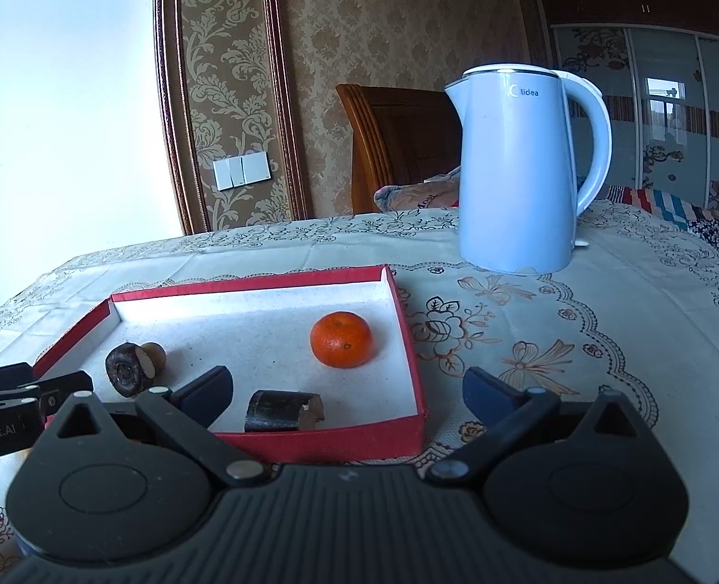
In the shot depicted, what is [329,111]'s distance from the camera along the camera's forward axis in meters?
1.160

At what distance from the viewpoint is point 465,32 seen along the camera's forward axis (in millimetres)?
1528

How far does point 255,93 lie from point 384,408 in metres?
1.042

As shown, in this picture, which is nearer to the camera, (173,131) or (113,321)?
(113,321)

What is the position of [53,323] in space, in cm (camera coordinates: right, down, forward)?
(-43.6, 4.9, 35.5)

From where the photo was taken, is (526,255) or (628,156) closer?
(526,255)

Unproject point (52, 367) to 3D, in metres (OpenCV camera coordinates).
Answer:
(-0.288, 0.075, 0.229)

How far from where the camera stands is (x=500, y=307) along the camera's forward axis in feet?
0.984

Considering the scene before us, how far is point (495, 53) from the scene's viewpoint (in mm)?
1762

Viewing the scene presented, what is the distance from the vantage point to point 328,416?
0.681 feet

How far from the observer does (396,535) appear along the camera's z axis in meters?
0.042

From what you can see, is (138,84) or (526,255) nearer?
(526,255)

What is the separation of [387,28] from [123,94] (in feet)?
3.672

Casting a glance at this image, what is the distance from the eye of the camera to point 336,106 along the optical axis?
1174 mm

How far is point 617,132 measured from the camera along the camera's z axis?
2.396 metres

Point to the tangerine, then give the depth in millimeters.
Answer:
[341, 339], 236 millimeters

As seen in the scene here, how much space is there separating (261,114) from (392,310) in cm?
92.4

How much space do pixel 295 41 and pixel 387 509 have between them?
4.358 feet
